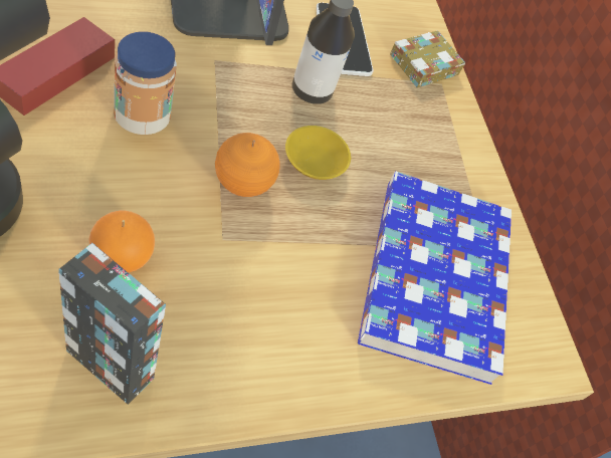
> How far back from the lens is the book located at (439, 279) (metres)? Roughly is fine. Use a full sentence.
The distance between the lens and the book located at (439, 279) is 0.86 meters.
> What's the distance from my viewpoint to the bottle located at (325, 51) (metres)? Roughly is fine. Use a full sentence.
From where the picture was taken, the bottle located at (325, 51) is about 0.93 meters away.
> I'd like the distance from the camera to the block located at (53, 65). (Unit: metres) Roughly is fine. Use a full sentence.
The camera sees the block located at (53, 65) at a depth of 0.89 meters.
